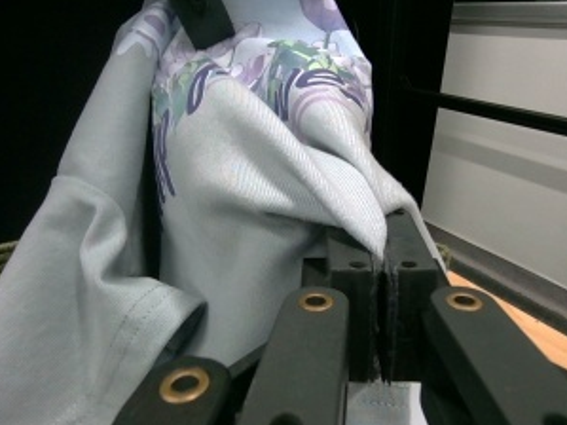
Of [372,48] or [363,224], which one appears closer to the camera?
[363,224]

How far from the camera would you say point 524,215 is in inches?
55.87

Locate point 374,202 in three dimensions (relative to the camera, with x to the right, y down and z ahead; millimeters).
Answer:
(22, -2, 96)

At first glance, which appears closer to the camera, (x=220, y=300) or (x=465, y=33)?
(x=220, y=300)

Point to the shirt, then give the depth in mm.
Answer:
[241,173], 123 mm

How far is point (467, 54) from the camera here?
141.0cm

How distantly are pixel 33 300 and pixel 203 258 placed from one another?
0.204ft

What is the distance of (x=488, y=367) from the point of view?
0.175 ft

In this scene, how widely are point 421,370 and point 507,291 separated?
1634 mm

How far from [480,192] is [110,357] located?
162.6 centimetres

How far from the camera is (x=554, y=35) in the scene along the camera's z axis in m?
1.170

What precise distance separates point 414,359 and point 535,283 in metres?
1.660

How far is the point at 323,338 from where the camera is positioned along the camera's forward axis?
63mm

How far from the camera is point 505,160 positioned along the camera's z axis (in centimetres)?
143.1

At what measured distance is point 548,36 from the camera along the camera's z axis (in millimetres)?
1184

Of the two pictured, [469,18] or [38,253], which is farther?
[469,18]

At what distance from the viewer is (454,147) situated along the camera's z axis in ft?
5.230

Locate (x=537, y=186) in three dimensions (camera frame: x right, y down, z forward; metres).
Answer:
(0.893, -0.090, 1.352)
